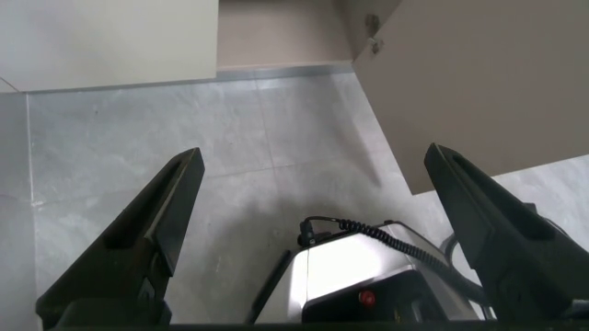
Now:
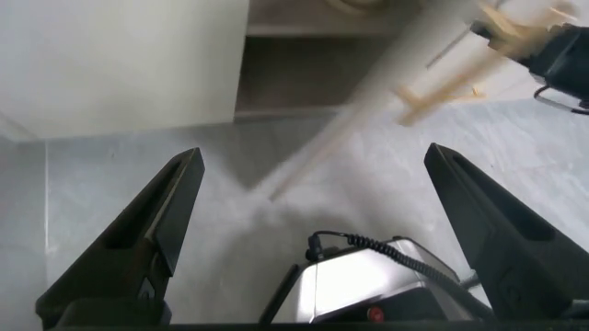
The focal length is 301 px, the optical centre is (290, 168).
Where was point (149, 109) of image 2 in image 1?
[128, 58]
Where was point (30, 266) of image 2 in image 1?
[17, 216]
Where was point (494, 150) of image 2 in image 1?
hidden
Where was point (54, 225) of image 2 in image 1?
[39, 180]
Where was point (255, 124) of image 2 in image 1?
[239, 83]
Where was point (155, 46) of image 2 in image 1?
out of view
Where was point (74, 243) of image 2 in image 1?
[60, 197]
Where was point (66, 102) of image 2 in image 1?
[42, 45]
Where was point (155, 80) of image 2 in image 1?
[132, 21]
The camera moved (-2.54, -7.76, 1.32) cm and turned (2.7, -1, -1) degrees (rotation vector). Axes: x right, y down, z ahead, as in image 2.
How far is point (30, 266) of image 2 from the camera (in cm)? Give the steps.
Same point in image 1: (17, 216)
Lens distortion: small
Without the rotation = (17, 216) rotated by (-2.7, 1, 1) degrees = (23, 225)
Parallax in y = 225 - 266 = -41 px
Pixels from centre = 225 - 168 = 57 px
Depth = (focal length * move down - pixels from centre * move ahead) / parallax = (301 * (-7.76) - 57 * 1.32) / (-41) = (-2335.76 - 75.24) / (-41) = -2411 / (-41) = 58.8 cm
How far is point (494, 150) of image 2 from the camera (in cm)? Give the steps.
Same point in image 1: hidden, so can't triangulate
Depth: about 107.9 cm
